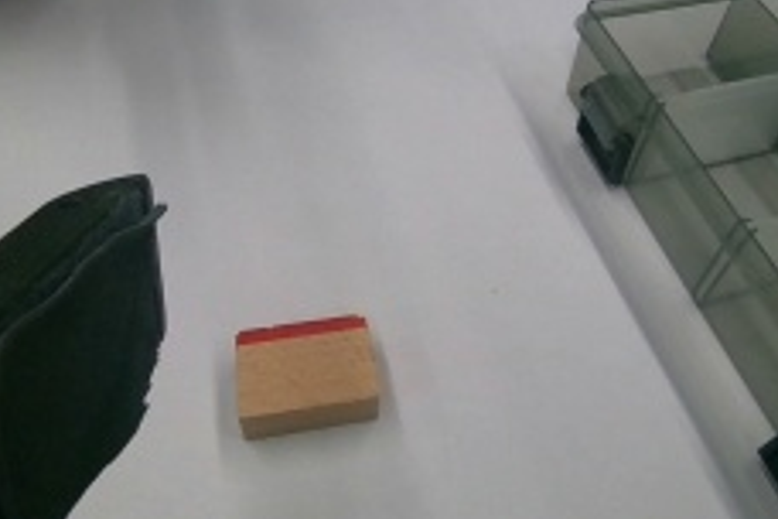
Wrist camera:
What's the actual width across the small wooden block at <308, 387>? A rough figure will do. 3 centimetres
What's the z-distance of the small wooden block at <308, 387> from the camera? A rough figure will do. 19 centimetres
